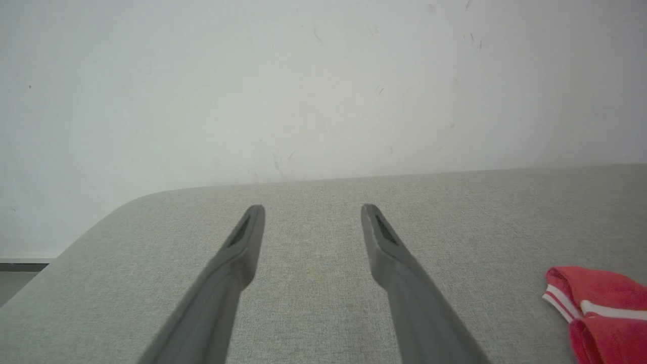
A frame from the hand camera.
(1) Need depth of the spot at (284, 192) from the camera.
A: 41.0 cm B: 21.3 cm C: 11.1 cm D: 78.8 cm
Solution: A
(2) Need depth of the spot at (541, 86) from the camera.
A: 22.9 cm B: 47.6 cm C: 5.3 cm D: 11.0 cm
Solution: B
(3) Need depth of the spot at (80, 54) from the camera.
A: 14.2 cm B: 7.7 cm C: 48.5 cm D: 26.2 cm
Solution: C
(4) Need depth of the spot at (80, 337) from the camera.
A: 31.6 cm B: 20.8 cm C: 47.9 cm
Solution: B
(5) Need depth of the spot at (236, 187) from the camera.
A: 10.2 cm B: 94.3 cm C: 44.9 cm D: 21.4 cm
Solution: C
